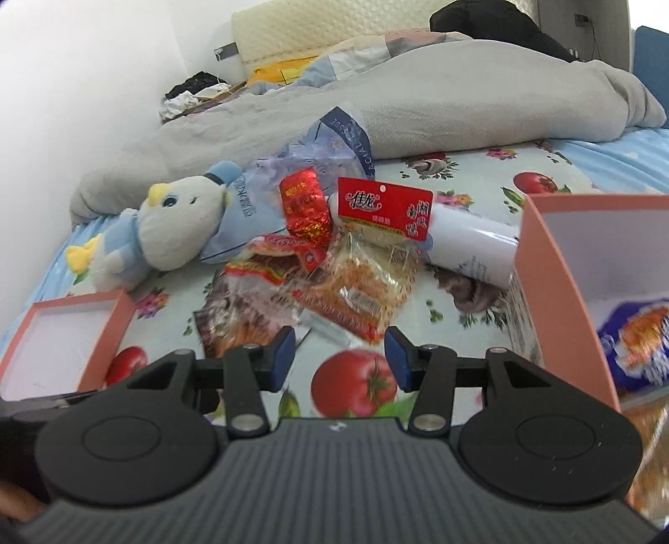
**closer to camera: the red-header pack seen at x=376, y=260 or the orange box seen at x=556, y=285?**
the orange box

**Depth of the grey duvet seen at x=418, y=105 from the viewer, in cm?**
45.0 cm

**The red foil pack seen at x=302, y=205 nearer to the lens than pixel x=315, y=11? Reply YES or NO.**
YES

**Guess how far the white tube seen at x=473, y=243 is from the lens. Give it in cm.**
24.8 cm

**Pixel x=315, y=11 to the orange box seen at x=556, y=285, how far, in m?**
1.843 m

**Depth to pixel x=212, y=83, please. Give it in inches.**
64.1 in

